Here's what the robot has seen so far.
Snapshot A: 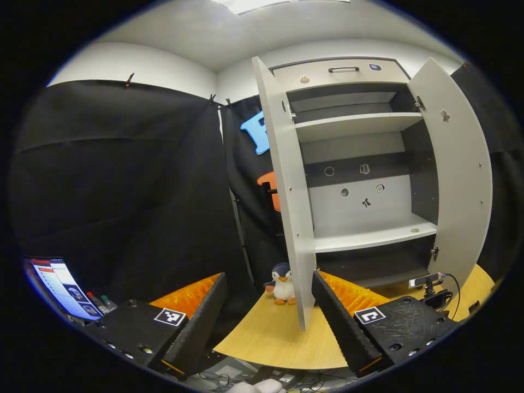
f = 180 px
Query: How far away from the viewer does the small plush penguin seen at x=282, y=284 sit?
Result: 71.3 cm
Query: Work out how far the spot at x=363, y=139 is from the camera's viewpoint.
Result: 68.0 cm
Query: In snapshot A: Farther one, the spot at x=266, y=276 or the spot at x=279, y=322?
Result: The spot at x=266, y=276
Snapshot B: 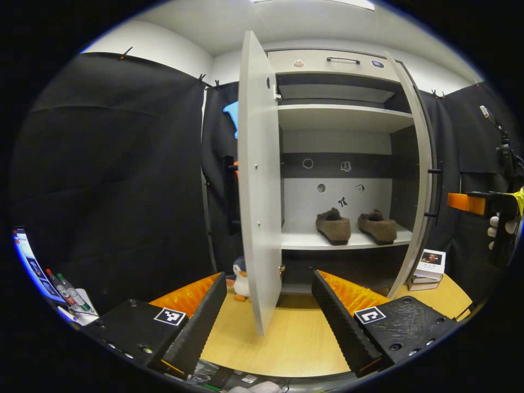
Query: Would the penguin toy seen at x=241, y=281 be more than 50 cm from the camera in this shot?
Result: Yes
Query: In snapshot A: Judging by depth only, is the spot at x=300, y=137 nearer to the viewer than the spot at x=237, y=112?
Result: Yes
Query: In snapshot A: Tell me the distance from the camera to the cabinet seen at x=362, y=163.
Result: 69.9 cm
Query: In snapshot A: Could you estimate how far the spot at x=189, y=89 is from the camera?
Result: 139.4 cm
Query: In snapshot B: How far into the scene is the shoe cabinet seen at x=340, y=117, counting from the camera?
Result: 48.7 cm
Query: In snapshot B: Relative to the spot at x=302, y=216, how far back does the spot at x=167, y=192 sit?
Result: 18.2 cm
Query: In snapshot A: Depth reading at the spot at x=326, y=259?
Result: 77.9 cm
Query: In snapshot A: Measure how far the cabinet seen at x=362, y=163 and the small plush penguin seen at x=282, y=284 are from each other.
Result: 74.1 cm
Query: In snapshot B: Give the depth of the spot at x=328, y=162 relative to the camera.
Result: 69.9 cm
